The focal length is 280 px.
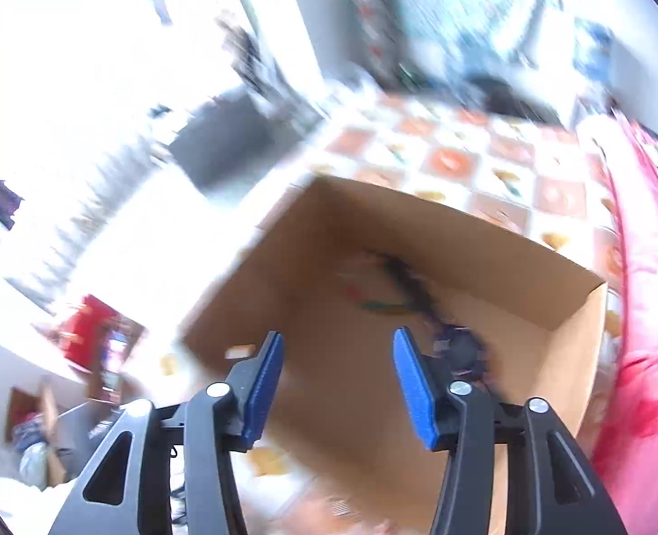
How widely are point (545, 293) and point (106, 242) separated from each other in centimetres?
248.8

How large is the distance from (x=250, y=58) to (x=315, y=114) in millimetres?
657

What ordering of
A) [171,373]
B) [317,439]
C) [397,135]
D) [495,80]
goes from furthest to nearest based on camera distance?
1. [495,80]
2. [397,135]
3. [171,373]
4. [317,439]

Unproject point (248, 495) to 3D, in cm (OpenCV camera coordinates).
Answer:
(-9.1, 25.1, 22.0)

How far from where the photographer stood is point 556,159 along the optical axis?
343mm

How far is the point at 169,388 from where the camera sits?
0.316 meters

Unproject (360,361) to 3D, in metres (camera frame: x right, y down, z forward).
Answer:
(0.032, 0.098, 0.278)

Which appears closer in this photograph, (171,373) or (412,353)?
(412,353)

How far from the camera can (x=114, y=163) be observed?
5.473ft

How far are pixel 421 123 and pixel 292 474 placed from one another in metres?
0.624

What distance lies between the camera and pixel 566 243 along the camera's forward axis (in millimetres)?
266

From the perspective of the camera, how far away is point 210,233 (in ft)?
4.149

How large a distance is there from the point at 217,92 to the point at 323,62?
0.653m

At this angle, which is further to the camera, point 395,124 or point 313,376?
point 395,124

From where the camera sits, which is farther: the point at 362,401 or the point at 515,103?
the point at 515,103

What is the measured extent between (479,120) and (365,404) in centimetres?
57.6

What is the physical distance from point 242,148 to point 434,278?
1457 mm

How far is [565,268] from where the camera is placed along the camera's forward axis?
0.160 metres

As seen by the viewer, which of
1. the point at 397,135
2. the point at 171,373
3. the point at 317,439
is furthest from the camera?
the point at 397,135

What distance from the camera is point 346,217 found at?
0.320 m

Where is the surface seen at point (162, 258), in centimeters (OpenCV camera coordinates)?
(-90.0, -5.1, 130.1)

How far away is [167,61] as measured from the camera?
5.192 feet

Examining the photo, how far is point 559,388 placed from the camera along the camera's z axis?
157 millimetres
